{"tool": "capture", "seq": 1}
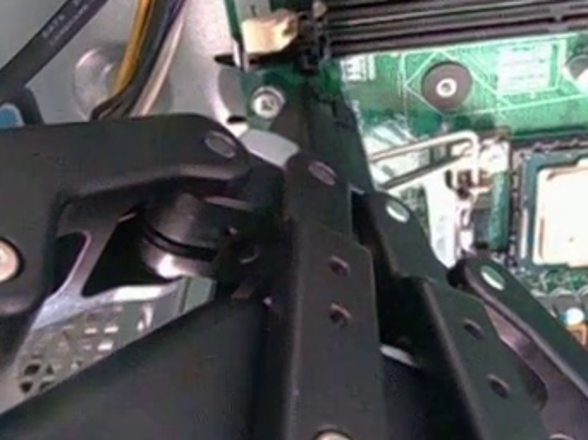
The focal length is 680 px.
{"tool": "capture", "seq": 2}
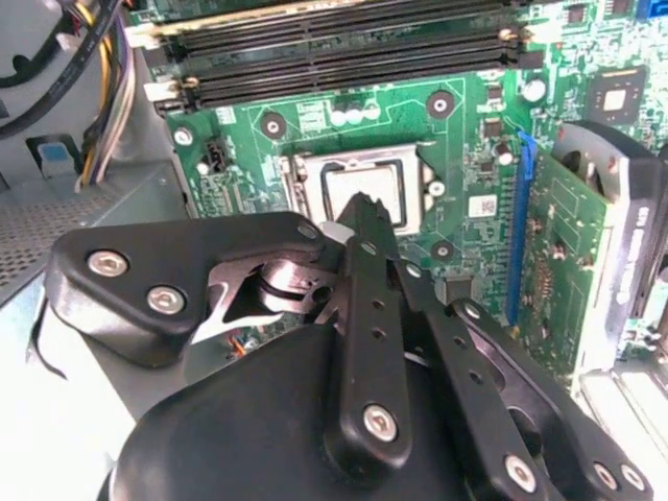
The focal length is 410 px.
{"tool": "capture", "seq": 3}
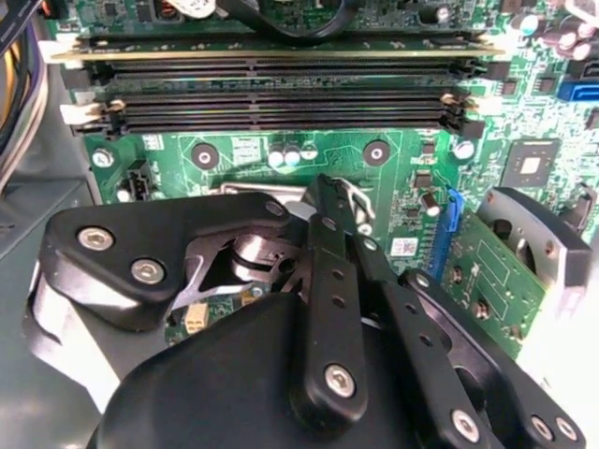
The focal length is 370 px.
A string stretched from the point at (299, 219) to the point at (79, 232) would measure 7.1 centimetres.
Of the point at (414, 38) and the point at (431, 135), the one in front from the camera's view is the point at (414, 38).
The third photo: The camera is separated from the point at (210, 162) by 16.3 centimetres.
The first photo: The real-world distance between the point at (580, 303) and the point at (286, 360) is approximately 15.1 centimetres.
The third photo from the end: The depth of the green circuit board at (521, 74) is 16.4 centimetres.
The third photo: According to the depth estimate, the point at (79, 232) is 7.3 centimetres from the camera.
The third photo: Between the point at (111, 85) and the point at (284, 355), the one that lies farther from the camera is the point at (111, 85).
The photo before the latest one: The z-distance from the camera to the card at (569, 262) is 15.3 centimetres.
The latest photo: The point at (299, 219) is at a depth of 12.8 centimetres.
